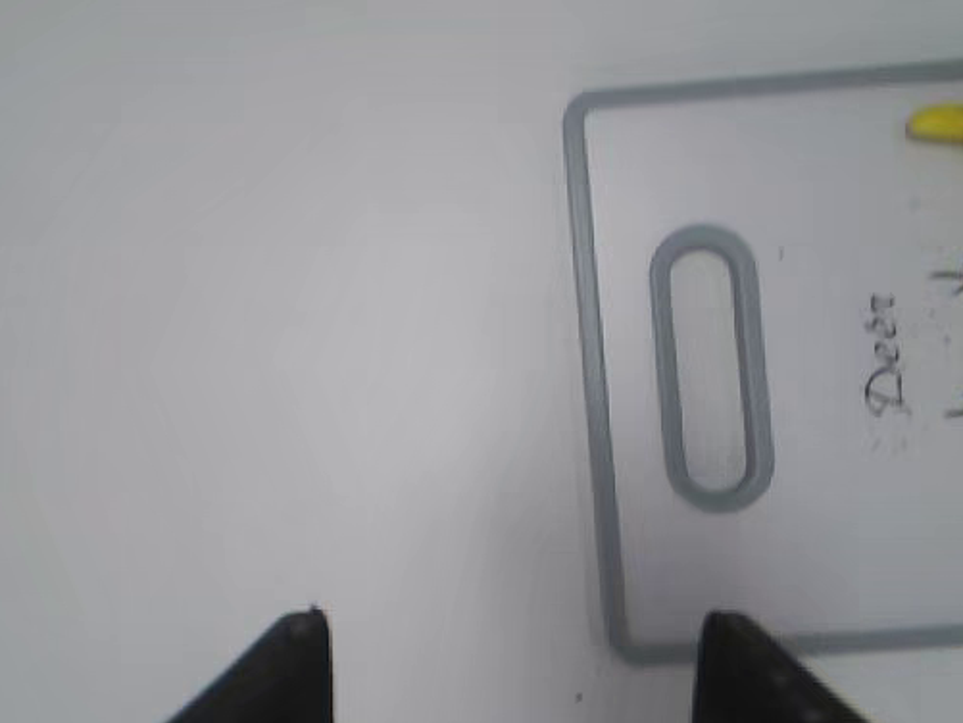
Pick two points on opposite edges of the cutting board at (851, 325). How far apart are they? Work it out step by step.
Physical size ~ 21.2 cm
Opposite edges: (833, 74), (875, 646)
Size in the image = sqrt((875 - 833)**2 + (646 - 74)**2) = 574 px
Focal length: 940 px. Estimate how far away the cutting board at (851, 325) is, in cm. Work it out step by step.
Distance from the camera = focal length * physical size / size in the image = 940 * 21.2 / 574 = 34.7 cm
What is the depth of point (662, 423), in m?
0.355
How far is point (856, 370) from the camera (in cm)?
35.3
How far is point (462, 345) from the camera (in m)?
0.362
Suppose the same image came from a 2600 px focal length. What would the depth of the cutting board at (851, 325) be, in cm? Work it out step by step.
Distance from the camera = focal length * physical size / size in the image = 2600 * 21.2 / 574 = 96.0 cm
